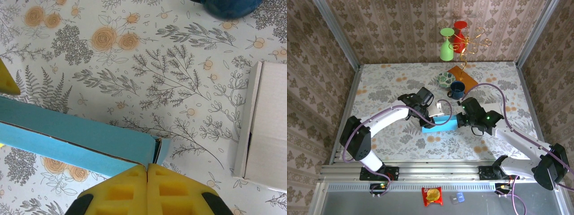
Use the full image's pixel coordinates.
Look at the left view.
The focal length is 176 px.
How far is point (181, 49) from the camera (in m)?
0.244
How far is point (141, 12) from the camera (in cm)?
26.7
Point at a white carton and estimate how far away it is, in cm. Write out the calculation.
Pixel: (269, 130)
Endpoints: (259, 61), (259, 184)
Size in the image = 184 - 61 = 123 px
Actual size ≈ 13.0 cm
Distance from the camera = focal length × actual size / size in the image = 176 × 13.0 / 123 = 18.6 cm
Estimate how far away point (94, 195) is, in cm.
6.3
